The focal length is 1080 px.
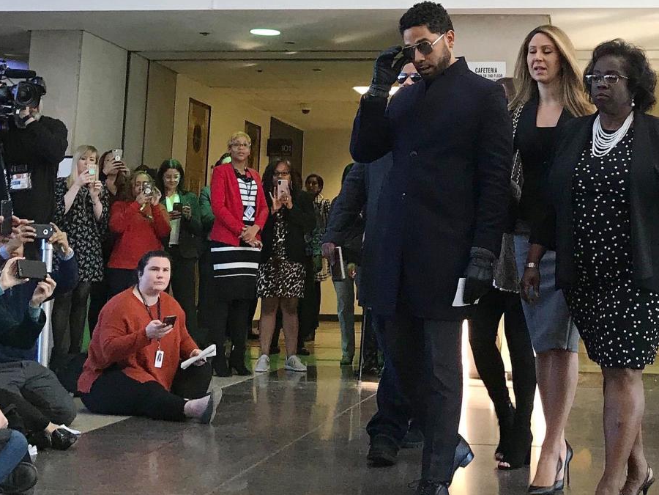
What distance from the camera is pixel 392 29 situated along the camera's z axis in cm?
894

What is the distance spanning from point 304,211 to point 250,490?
4.87m

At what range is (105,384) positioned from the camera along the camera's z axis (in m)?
5.74

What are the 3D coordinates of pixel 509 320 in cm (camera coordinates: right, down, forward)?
(71, 28, 424)

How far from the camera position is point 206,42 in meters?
9.66

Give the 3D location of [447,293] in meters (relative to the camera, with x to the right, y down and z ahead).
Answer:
(0.38, 0.15, 3.48)

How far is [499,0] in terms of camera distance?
8.12 metres

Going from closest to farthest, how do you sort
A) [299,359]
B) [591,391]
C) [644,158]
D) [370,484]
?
1. [644,158]
2. [370,484]
3. [591,391]
4. [299,359]

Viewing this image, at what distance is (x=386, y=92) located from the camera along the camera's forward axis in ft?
11.8

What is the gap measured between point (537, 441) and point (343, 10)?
4270 mm

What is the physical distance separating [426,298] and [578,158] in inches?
25.4

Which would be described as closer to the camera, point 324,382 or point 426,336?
point 426,336

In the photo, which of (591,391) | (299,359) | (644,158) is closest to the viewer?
(644,158)

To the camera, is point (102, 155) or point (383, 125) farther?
point (102, 155)

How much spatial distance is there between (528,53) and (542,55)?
0.06 meters

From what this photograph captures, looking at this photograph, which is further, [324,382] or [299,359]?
[299,359]

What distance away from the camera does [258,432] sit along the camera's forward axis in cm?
524

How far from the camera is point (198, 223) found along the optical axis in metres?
8.80

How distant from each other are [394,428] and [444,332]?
1.18m

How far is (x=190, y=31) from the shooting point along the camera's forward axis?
9251 millimetres

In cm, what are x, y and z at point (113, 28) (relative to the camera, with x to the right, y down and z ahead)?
(-182, -184, 915)

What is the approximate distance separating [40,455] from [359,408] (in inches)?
88.1

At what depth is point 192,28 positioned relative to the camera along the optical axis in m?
9.10
